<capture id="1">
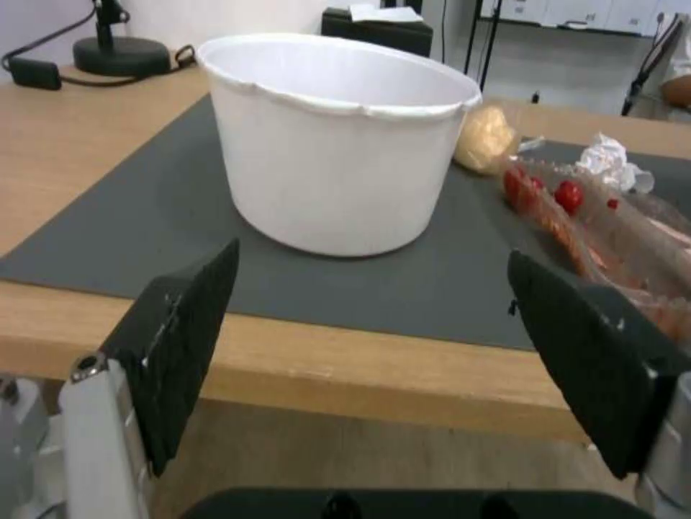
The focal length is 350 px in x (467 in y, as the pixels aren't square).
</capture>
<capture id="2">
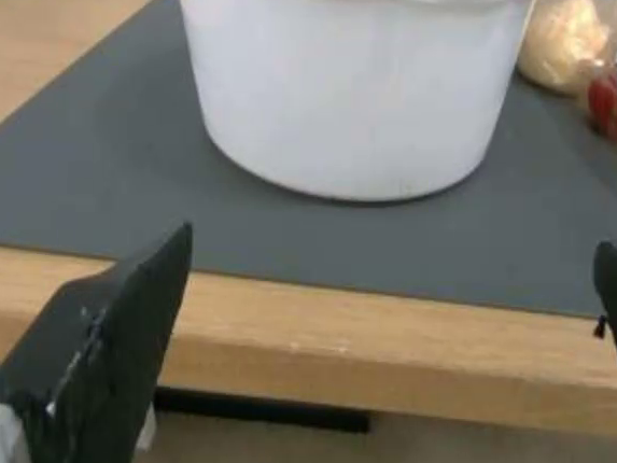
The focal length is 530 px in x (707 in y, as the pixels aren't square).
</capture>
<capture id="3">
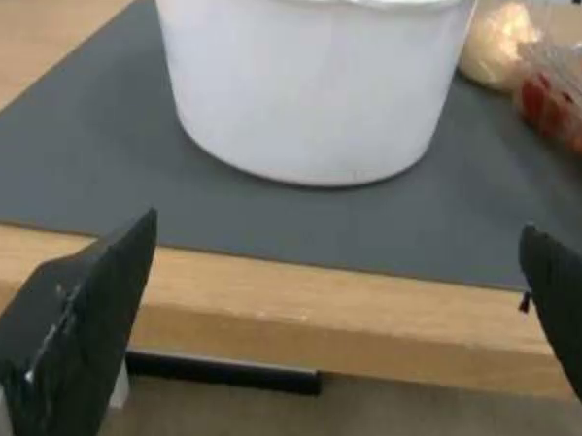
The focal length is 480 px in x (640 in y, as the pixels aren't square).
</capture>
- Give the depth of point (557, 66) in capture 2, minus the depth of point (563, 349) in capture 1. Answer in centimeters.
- 30.6 centimeters
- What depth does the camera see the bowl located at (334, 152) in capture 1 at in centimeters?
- 21.9 centimeters
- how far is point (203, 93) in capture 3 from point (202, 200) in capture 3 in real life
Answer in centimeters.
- 4.6 centimeters
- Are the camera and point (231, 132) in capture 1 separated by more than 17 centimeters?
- yes
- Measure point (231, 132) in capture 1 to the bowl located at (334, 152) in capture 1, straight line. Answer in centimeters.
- 7.7 centimeters
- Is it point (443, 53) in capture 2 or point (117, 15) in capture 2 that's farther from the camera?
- point (117, 15) in capture 2
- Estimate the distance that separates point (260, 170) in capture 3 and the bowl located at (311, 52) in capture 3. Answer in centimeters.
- 6.7 centimeters
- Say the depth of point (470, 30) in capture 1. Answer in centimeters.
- 260.4 centimeters
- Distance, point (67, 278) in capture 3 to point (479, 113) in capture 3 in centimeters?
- 36.7 centimeters
